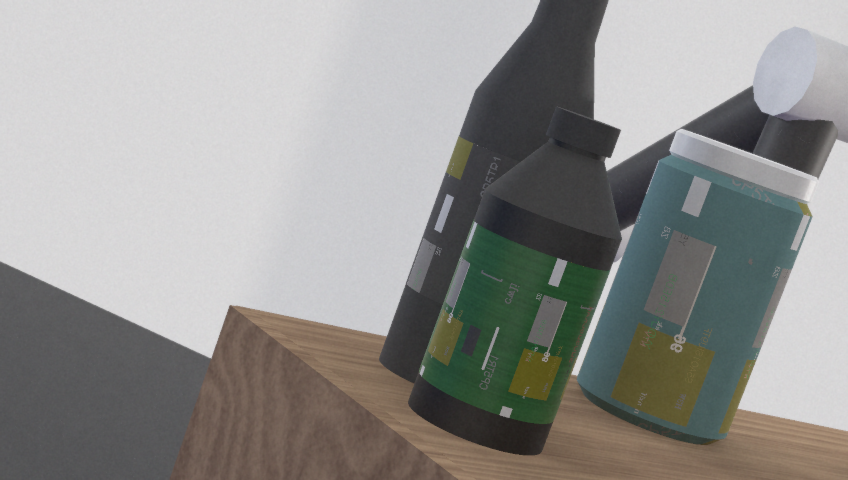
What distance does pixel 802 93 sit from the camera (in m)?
1.21

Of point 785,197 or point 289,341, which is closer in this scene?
point 289,341

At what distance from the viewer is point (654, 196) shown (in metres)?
0.84

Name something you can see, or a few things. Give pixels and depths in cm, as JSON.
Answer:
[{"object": "jar", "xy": [697, 289], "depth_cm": 81.8}]

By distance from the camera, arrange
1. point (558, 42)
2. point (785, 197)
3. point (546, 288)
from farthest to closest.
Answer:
1. point (785, 197)
2. point (558, 42)
3. point (546, 288)

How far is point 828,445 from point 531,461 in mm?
365

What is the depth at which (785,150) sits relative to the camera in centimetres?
124.2

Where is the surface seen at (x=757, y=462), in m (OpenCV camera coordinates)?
(0.178, 0.119, 0.853)

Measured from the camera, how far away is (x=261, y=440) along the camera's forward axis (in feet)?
2.38

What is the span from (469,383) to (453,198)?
0.11 m

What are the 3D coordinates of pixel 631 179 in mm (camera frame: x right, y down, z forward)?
(185, -54, 1424)

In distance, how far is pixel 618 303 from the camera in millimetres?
845

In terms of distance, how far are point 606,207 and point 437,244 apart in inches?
3.92

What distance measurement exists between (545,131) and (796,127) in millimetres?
560

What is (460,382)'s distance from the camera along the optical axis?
67.9cm

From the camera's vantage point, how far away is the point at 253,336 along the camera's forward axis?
2.461ft

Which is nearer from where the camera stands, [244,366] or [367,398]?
[367,398]

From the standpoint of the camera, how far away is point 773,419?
100.6 centimetres
